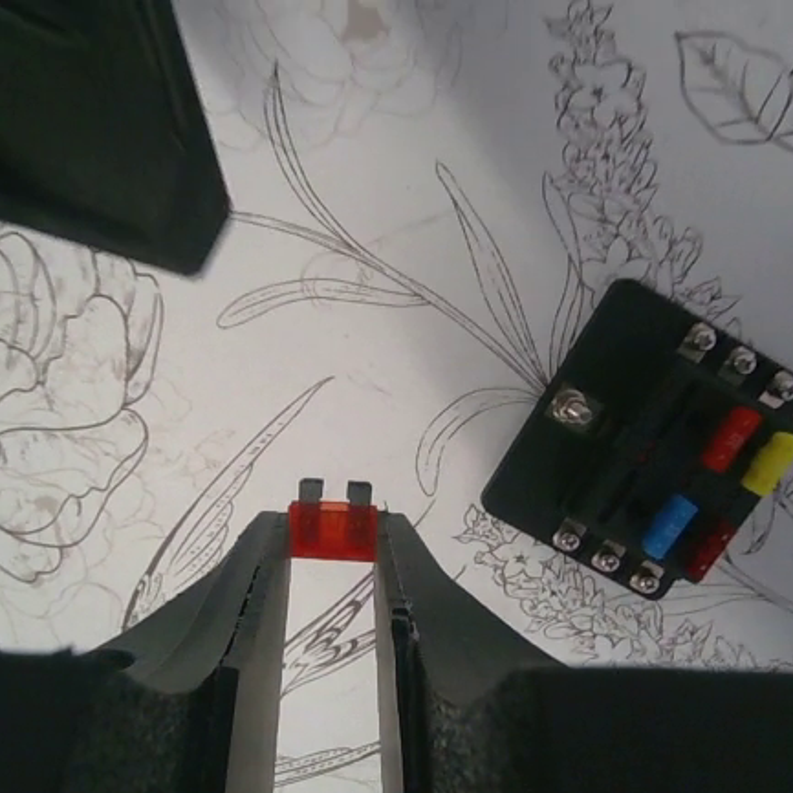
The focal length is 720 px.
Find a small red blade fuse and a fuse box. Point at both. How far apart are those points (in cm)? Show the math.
Small red blade fuse: at (334, 530), depth ≈ 14.4 cm
Fuse box: at (654, 449), depth ≈ 21.1 cm
Difference in the image plane ≈ 9.5 cm
Depth difference = 21.1 − 14.4 = 6.7 cm
Total distance = √(difference in the image plane² + depth difference²) = √(9.5² + 6.7²) = 11.6 cm
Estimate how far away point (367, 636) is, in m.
0.252
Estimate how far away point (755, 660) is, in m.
0.248
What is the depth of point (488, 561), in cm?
24.4
